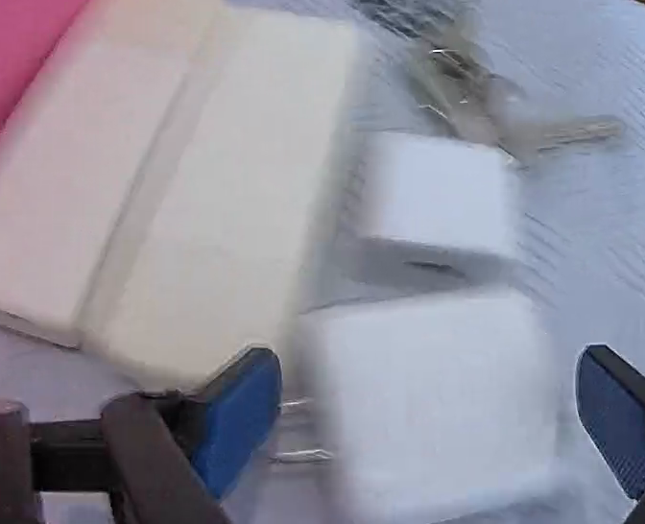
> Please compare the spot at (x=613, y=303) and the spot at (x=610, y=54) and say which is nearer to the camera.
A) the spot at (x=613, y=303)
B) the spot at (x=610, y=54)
A
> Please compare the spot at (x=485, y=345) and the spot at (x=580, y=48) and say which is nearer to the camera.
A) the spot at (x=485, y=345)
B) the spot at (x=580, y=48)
A
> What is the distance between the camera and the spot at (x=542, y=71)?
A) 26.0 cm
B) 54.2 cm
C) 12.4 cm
A
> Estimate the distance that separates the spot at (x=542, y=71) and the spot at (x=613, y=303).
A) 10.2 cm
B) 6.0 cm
A
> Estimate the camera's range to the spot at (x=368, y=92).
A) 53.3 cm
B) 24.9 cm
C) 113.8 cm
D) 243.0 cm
B
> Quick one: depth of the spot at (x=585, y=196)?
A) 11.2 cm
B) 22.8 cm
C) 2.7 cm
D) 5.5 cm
B
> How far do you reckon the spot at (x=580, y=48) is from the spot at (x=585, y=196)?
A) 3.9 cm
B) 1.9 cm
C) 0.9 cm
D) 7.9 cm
D
